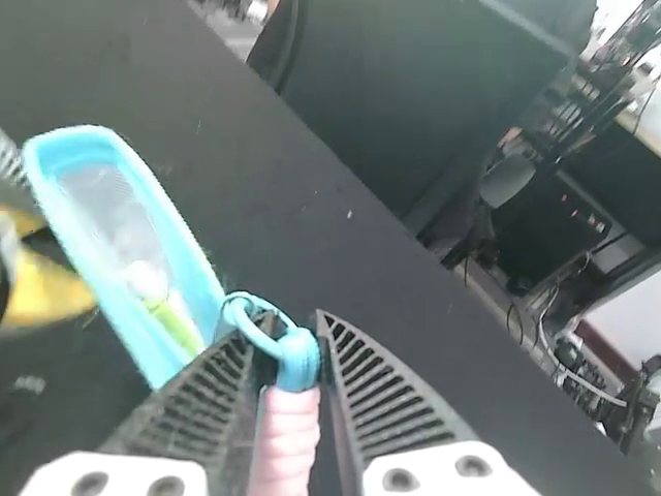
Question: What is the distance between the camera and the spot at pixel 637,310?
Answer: 1477 millimetres.

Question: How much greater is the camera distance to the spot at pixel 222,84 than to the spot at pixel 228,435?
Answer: 439 millimetres.

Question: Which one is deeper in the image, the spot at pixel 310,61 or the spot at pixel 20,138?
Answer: The spot at pixel 310,61.

